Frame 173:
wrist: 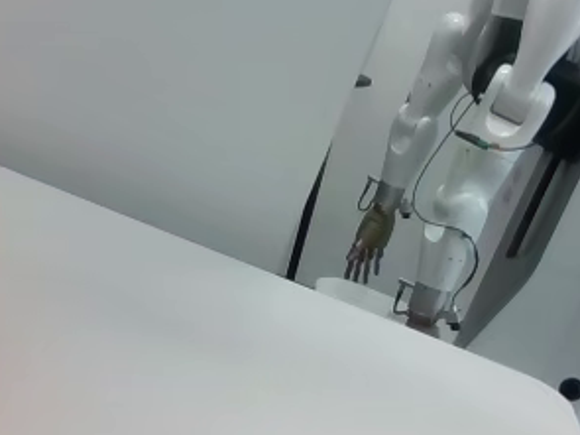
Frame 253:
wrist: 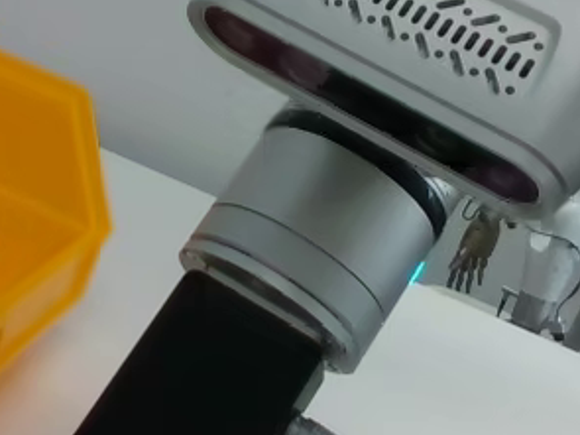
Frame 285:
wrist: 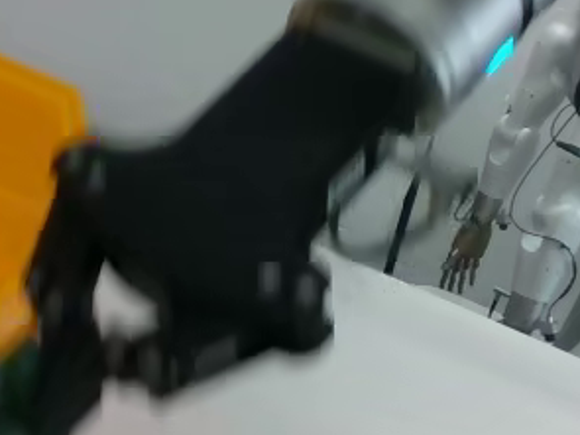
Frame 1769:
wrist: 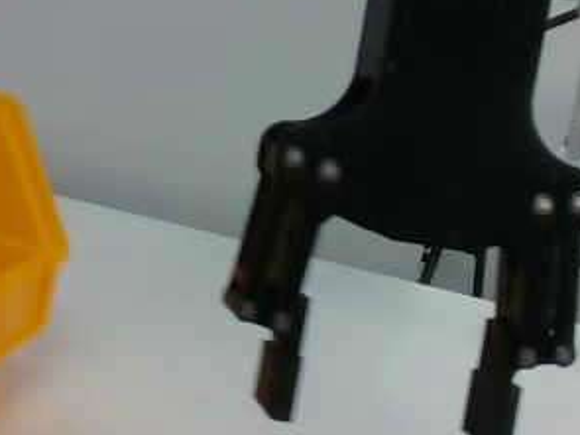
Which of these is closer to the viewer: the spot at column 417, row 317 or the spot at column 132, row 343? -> Pretty sure it's the spot at column 132, row 343.
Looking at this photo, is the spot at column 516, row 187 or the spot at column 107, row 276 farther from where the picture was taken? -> The more distant is the spot at column 107, row 276.
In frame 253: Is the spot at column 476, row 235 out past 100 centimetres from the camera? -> yep
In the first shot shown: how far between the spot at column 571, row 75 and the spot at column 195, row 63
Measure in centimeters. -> It's about 129.9 centimetres.
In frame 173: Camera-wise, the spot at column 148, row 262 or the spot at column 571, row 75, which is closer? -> I'd say the spot at column 148, row 262.
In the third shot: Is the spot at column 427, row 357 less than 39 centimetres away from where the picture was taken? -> nope
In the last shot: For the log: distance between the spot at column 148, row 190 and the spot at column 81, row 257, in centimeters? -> It comes to 16.6 centimetres.
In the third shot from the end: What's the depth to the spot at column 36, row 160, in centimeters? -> About 56.4 centimetres.
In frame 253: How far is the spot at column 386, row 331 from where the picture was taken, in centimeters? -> It's roughly 76.7 centimetres from the lens.
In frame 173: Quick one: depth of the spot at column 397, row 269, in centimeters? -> Roughly 261.5 centimetres from the viewpoint.
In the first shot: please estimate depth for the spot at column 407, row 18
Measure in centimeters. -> I'd say 273.6 centimetres.
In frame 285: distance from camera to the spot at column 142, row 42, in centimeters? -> It's about 90.5 centimetres away.
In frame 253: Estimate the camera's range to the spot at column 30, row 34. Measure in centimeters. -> The depth is 91.5 centimetres.
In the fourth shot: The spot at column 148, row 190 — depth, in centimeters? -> 87.6 centimetres.
